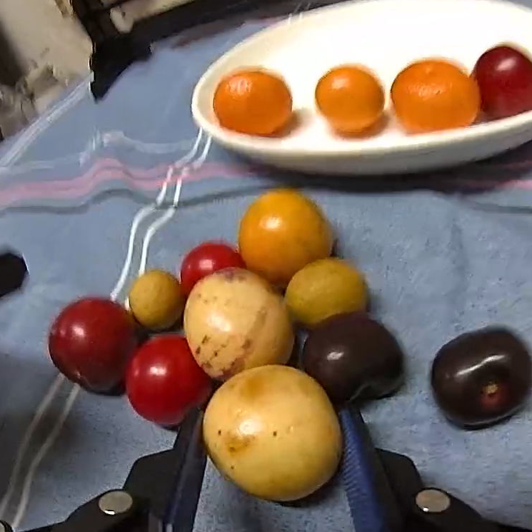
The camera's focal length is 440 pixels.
Do you know how wide the pale yellow fruit near x=271, y=429 is (cm)? A rough figure will do. Digits only.
Answer:
3
From this vantage point, how far off is the pale yellow fruit near x=271, y=429 (cm)? A rough figure will do. Digits only.
Answer:
10
closer to camera: the red tomato near x=168, y=384 or the white oval plate near x=382, y=33?
Answer:
red tomato
